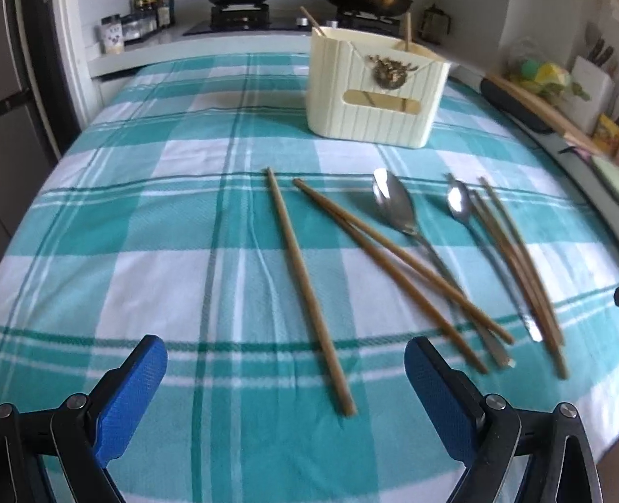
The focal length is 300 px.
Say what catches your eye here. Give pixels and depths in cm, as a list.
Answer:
- cream ribbed holder (376, 90): 29.6 cm
- large steel spoon (397, 205): 25.4 cm
- table (118, 244): 20.9 cm
- smaller spoon (459, 201): 27.1 cm
- single wooden chopstick (311, 292): 20.0 cm

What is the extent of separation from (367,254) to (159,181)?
0.687 ft

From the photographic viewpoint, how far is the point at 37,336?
0.472 ft

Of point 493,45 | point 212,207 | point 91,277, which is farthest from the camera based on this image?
point 493,45

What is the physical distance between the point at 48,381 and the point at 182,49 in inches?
28.83

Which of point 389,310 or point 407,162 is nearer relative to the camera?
point 389,310

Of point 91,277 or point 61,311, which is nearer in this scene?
point 61,311

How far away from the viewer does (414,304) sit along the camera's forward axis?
205 millimetres

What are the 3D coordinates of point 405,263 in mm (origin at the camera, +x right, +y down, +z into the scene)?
(76, 9, 229)

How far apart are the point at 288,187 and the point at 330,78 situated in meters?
0.138

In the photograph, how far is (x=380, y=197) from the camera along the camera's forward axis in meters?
0.256

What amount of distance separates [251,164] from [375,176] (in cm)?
12.7

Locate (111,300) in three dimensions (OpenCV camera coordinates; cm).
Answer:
(-14.0, 3.5, 17.6)

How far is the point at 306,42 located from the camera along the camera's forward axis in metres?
0.603

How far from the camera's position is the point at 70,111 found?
516 mm

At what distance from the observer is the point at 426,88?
0.953ft

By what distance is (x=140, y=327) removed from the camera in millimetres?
168

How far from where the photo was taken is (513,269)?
0.784 feet
